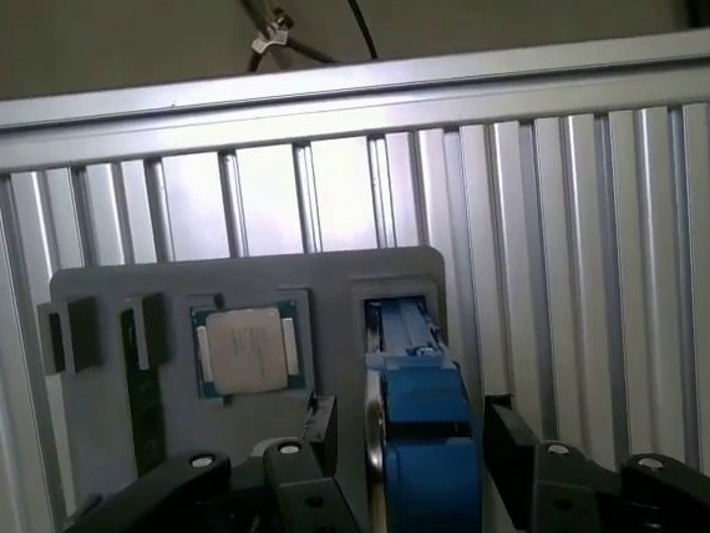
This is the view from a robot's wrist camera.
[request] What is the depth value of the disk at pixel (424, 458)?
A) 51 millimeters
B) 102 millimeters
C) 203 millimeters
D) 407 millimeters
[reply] B
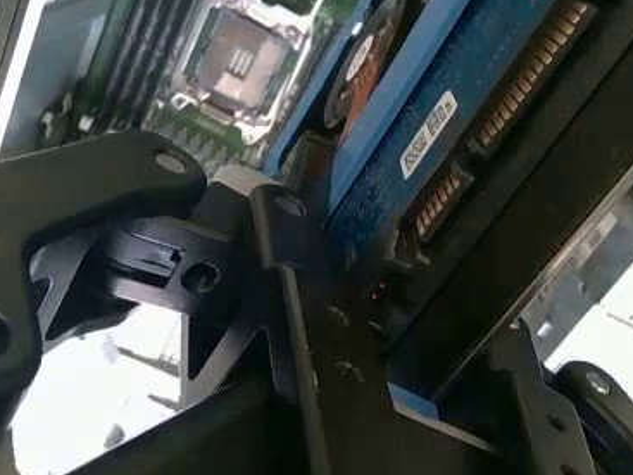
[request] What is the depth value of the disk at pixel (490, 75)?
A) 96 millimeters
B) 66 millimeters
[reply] A
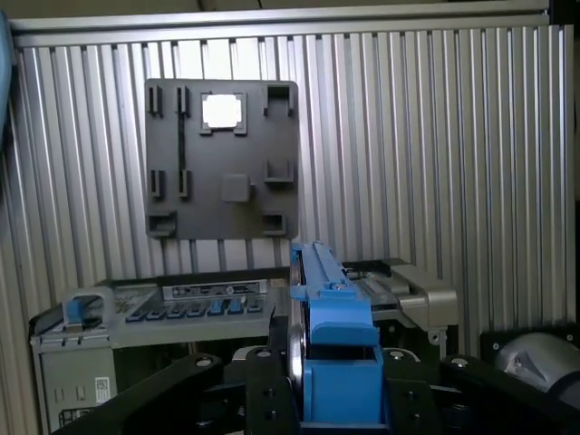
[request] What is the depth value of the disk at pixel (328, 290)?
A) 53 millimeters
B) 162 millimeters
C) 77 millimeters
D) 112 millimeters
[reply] D
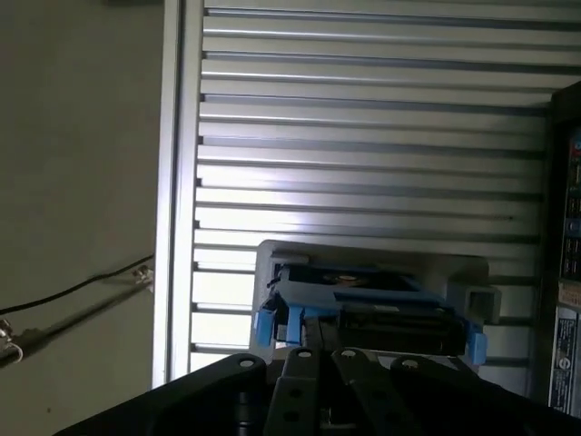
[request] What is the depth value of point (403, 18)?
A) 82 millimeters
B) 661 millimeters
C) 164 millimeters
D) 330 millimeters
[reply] D
